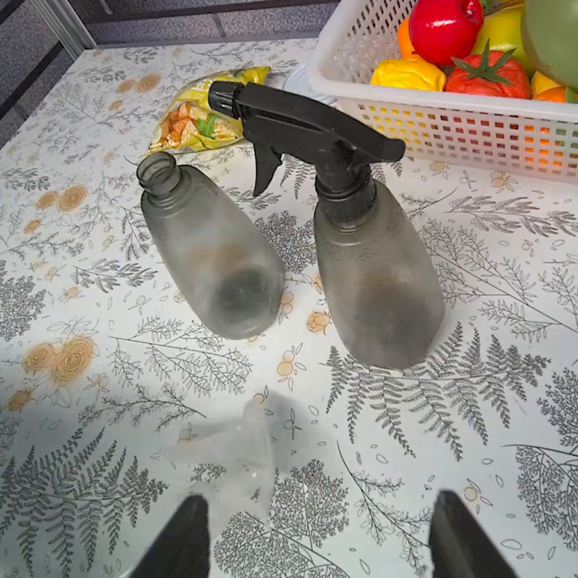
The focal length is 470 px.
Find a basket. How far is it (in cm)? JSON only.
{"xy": [544, 149], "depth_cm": 35.5}
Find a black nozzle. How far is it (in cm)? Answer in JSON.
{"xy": [309, 130], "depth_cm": 21.3}
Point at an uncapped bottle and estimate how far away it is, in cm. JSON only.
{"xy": [208, 250], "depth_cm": 32.7}
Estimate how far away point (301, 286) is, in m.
0.413
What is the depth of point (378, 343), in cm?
31.8
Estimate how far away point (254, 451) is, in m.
0.343
